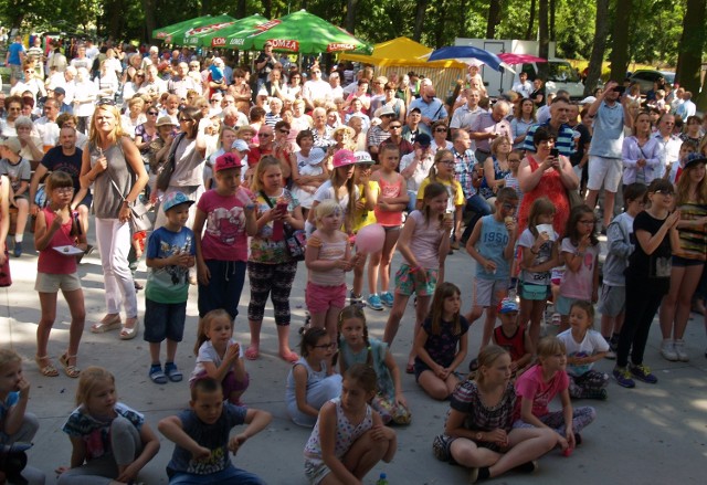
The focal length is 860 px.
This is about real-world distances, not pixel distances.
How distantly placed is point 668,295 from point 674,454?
206 centimetres

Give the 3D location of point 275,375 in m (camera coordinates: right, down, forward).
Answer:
(-0.64, 1.08, 7.00)

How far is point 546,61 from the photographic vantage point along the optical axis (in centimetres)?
3359

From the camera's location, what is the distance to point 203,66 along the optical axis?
30.2m

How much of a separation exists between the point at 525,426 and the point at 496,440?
1.01 ft

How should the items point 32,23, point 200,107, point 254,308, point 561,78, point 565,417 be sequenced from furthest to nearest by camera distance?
point 32,23 > point 561,78 > point 200,107 > point 254,308 > point 565,417

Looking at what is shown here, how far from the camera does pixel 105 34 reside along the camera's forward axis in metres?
56.3

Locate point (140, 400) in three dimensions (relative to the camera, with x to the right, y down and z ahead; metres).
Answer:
(-1.56, 1.16, 6.29)

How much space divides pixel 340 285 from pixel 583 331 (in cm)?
196

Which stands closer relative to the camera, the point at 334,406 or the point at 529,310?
the point at 334,406

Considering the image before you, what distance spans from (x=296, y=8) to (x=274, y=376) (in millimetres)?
47225

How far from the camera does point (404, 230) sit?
7.37 meters

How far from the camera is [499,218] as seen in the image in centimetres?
753

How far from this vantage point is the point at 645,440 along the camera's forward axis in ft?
20.3

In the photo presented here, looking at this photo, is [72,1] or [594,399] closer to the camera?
[594,399]

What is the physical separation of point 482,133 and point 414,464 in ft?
26.0

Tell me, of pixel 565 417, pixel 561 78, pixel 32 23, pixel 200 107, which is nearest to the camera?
pixel 565 417

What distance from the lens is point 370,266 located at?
8586mm

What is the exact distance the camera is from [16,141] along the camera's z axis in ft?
33.1

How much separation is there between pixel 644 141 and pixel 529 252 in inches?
198

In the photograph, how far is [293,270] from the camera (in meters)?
7.22

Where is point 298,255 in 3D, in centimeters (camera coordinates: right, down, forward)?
(-45, 11, 704)

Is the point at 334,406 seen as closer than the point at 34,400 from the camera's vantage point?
Yes
